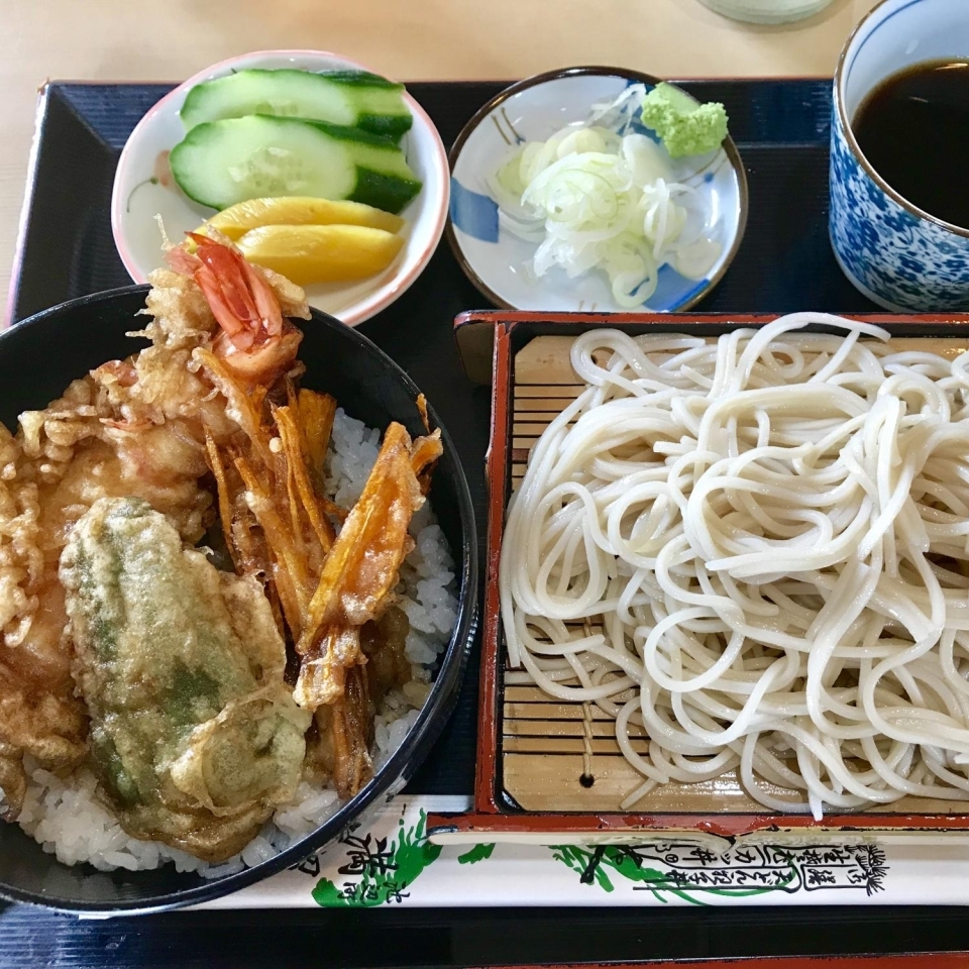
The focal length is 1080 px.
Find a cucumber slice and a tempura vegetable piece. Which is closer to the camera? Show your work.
Cucumber slice: pixel (291, 162), depth ≈ 31.8 cm
Tempura vegetable piece: pixel (180, 682), depth ≈ 23.5 cm
Compare the depths: 23.5 < 31.8
Answer: tempura vegetable piece
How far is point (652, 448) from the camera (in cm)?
28.9
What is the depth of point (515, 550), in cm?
27.5
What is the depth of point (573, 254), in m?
0.33
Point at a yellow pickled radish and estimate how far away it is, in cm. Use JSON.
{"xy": [300, 216], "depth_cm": 31.2}
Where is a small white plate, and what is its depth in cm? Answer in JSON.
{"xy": [184, 213], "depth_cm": 33.3}
